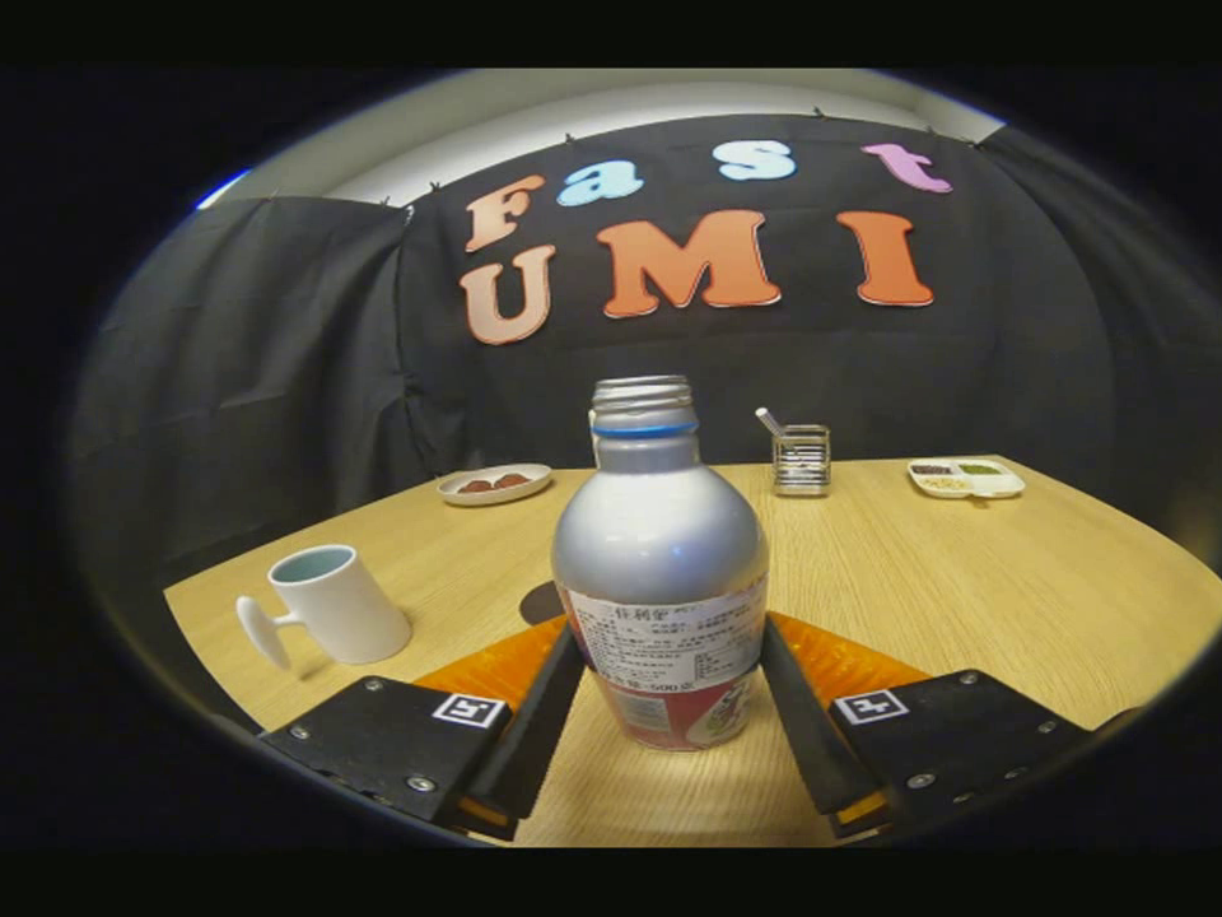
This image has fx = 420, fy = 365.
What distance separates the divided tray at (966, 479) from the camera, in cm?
The divided tray at (966, 479) sits 48.6 cm from the camera.
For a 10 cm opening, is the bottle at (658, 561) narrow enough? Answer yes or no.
Yes.
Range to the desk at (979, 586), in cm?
From where the picture was taken, the desk at (979, 586) is about 24.8 cm away.
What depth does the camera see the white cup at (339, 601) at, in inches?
From the viewpoint of this photo, the white cup at (339, 601) is 8.1 in away.
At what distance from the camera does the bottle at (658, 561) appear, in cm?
The z-distance from the camera to the bottle at (658, 561) is 10.1 cm.
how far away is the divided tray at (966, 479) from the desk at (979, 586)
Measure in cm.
The actual distance between the desk at (979, 586) and the divided tray at (966, 479) is close to 31.9 cm.
